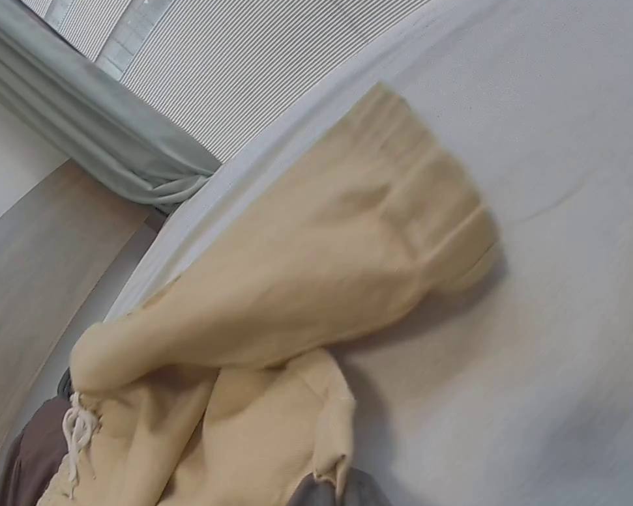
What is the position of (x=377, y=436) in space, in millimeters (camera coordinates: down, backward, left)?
(53, -88, -18)

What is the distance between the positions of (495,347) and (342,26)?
3.677ft

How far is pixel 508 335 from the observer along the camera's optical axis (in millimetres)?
80

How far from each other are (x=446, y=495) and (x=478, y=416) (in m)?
0.02

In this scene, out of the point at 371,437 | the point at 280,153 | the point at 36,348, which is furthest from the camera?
the point at 36,348

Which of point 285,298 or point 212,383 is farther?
point 212,383

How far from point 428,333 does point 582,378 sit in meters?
0.05

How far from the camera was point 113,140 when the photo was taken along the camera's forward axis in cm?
109.8

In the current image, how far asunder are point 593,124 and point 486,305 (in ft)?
0.28

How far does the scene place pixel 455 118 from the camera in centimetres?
18.1

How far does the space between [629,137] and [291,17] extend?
1.09 m

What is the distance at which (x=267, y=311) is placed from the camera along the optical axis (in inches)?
4.38

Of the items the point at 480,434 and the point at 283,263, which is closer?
the point at 480,434

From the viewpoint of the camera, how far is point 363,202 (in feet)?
0.37

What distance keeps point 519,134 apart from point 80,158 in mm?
1401

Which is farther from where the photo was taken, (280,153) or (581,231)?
(280,153)

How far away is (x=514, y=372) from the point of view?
7.2cm

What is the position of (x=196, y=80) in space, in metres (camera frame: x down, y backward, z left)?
(-0.613, -1.110, 0.424)

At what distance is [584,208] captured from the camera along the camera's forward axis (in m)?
0.08

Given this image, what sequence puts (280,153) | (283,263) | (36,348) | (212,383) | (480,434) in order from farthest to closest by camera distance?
(36,348), (280,153), (212,383), (283,263), (480,434)

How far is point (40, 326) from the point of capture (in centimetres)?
79.7

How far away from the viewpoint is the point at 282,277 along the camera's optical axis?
10.8 cm

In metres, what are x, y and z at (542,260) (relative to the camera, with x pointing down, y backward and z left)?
(0.001, -0.085, -0.065)
